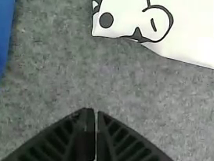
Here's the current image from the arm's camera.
Tell me the distance from the viewpoint to the surface at 213,159.
A. 49.4 cm B. 30.9 cm
Answer: B.
Quick one: depth of the surface at 11,63?
A. 26.0 cm B. 37.9 cm
Answer: A.
Quick check: how far is the surface at 213,159 from the surface at 191,99?
A. 5.8 cm B. 8.8 cm C. 3.8 cm D. 2.5 cm
Answer: A.
the surface at 163,109 or the surface at 126,22 nearer to camera
A. the surface at 163,109 B. the surface at 126,22
Answer: B.
